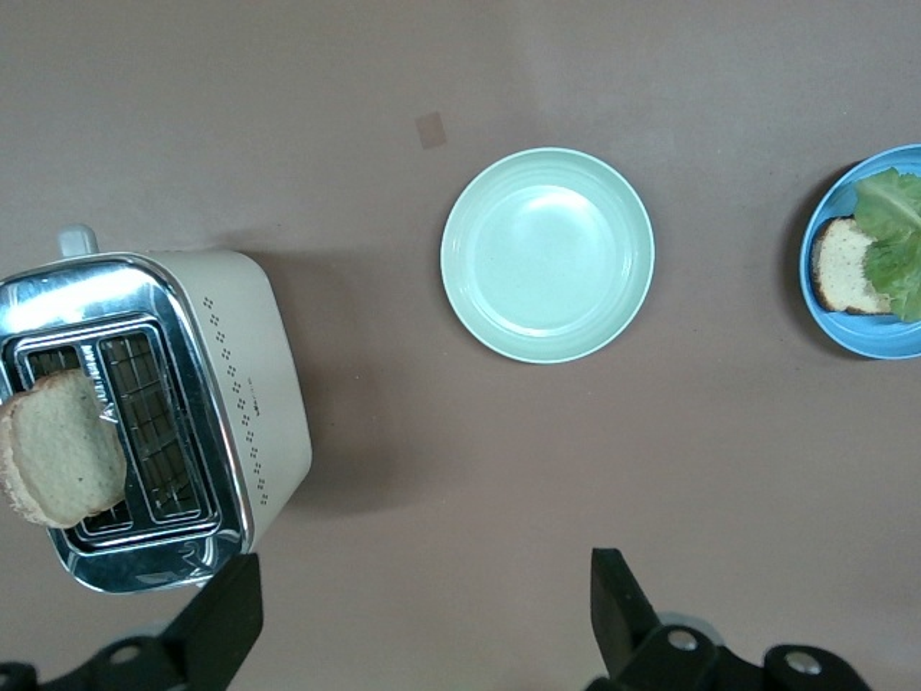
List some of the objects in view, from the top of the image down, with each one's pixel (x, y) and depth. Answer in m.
1. green lettuce leaf: [888, 206], 0.499 m
2. mint green plate: [547, 255], 0.536 m
3. bread slice: [839, 282], 0.528 m
4. blue bowl: [885, 337], 0.540 m
5. silver and white toaster: [189, 354], 0.380 m
6. bread slice: [62, 465], 0.375 m

